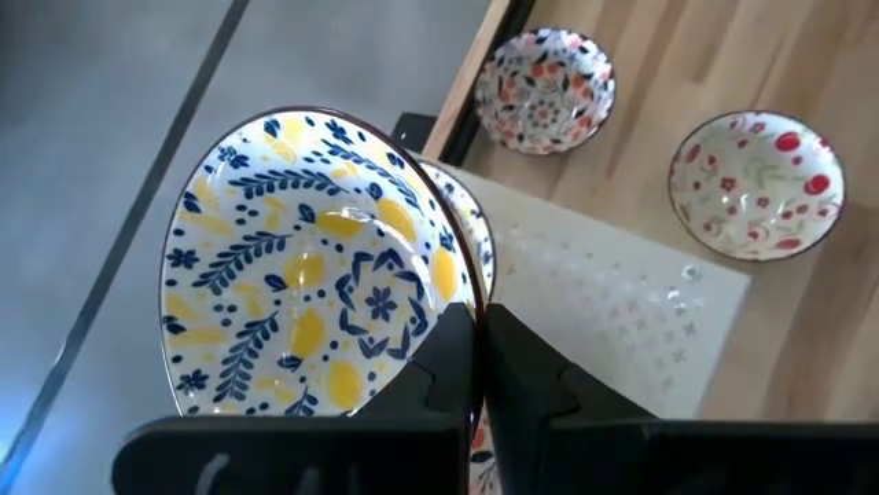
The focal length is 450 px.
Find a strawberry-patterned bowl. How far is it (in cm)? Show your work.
Pixel: (756, 173)
Edges: (756, 112), (756, 260)
Size in the image = 260 − 112 = 148 px
Physical size ≈ 11.7 cm
Distance = focal length × physical size ÷ size in the image = 450 × 11.7 ÷ 148 = 35.6 cm
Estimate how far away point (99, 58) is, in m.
1.800
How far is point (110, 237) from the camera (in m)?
1.640
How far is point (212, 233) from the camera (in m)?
0.150
